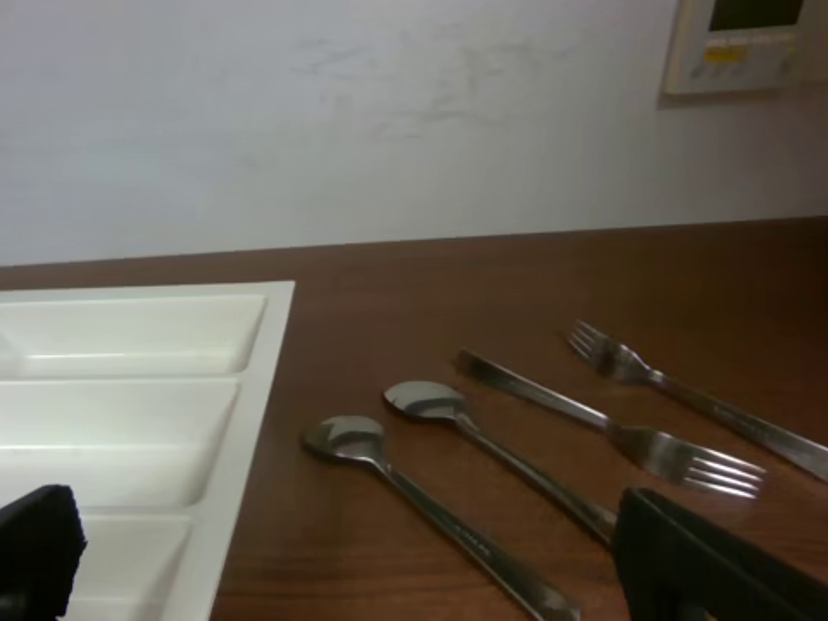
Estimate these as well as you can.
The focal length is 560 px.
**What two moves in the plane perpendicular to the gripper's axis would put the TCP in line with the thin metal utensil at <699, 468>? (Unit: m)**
Right 0.201 meters; down 0.140 meters.

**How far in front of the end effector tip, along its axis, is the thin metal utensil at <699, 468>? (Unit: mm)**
177 millimeters.

